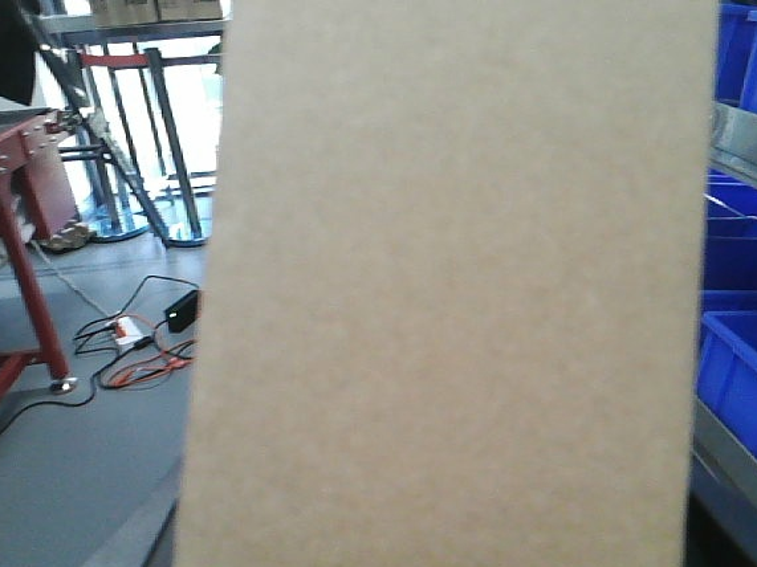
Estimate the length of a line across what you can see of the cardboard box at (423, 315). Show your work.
Real size ≈ 5.2 cm
Edges: (205, 302), (695, 333)
Size in pixels = √((695 - 205)² + (333 - 302)²) = 491 px
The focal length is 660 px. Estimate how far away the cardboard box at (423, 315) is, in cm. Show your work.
Distance = focal length · real size / size in pixels = 660 · 5.2 / 491 = 7.0 cm
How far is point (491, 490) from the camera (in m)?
0.066
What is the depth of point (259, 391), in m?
0.070
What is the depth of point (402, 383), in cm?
6.4
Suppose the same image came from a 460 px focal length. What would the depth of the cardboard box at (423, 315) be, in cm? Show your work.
Distance = focal length · real size / size in pixels = 460 · 5.2 / 491 = 4.9 cm
